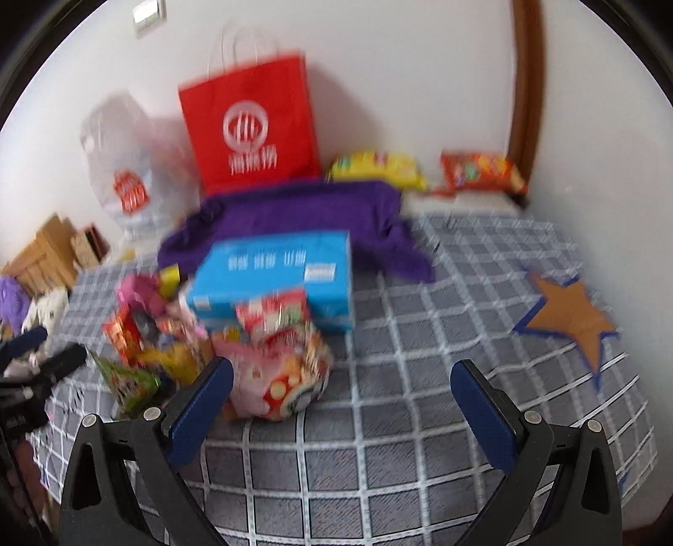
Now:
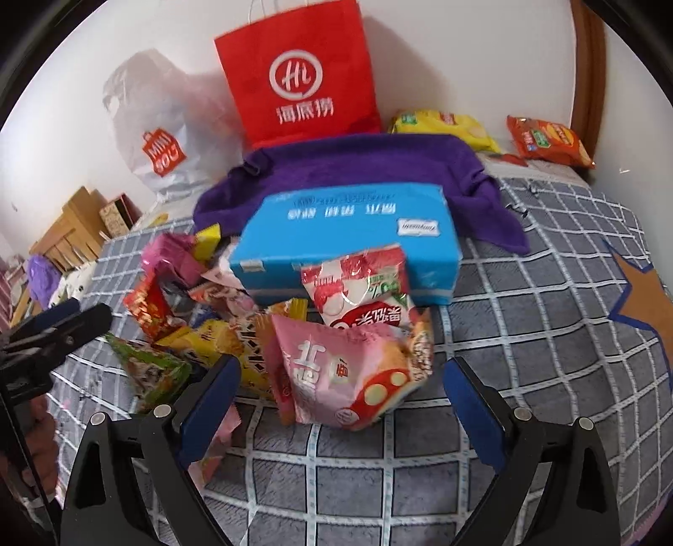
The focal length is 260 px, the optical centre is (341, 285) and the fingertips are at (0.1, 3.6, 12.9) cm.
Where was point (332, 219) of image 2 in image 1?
[259, 267]
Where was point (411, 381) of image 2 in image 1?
[302, 383]
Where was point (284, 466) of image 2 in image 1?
[227, 451]
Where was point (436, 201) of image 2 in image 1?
[339, 250]
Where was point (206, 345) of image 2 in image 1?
[170, 361]
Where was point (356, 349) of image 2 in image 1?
[269, 362]
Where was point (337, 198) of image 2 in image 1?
[264, 249]
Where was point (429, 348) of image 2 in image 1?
[317, 360]
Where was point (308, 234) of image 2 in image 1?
[241, 279]
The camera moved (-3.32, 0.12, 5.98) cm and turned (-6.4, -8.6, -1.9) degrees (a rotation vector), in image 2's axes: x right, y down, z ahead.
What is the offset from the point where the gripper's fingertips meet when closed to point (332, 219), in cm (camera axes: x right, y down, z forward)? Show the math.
Match in image 1: (259, 267)
Lens distortion: too large to triangulate
Estimated depth ≈ 17.2 cm
Right of the camera = (x - centre x) * depth / focal length = (332 - 341) * 17.2 / 260 = -0.6 cm
Down from the camera = (y - centre y) * depth / focal length = (219 - 285) * 17.2 / 260 = -4.4 cm
From the fingertips = (right, down, depth) - fingertips = (-0.6, -4.4, 17.2) - (0.1, 3.6, 12.9) = (-0.7, -8.0, 4.3) cm
Would closing now pinch that exact spot? no
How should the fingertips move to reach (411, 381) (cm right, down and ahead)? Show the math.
Match in image 1: (302, 383)
Lens distortion: too large to triangulate
Estimated depth ≈ 10.9 cm
Right of the camera ≈ 3.1 cm
Down from the camera ≈ 4.3 cm
From the fingertips = (right, down, depth) - fingertips = (3.1, 4.3, 10.9) - (0.1, 3.6, 12.9) = (3.0, 0.7, -2.0) cm
Would closing now pinch that exact spot? maybe
